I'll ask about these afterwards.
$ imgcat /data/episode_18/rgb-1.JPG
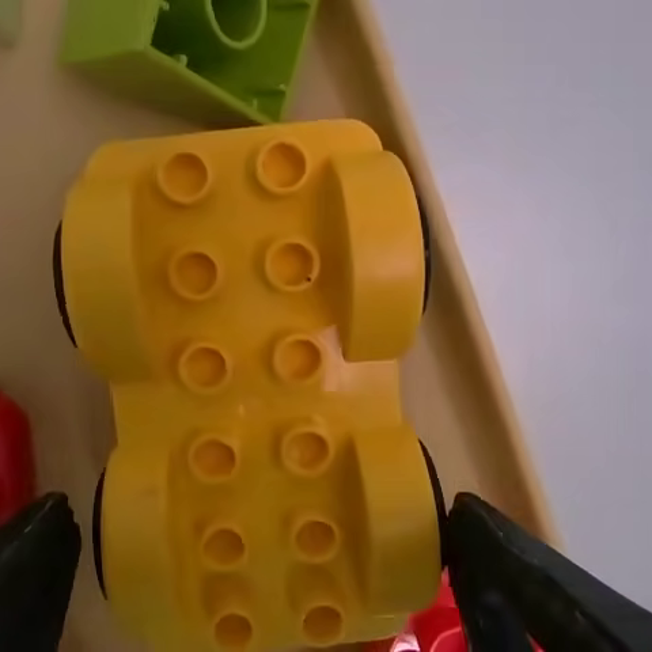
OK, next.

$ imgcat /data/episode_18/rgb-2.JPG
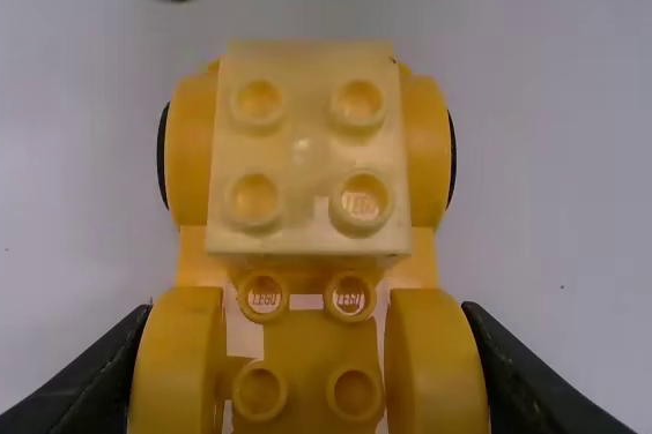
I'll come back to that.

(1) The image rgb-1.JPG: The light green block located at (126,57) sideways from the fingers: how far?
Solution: Left 2.1 centimeters.
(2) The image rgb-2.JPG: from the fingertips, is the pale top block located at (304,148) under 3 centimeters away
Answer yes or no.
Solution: No.
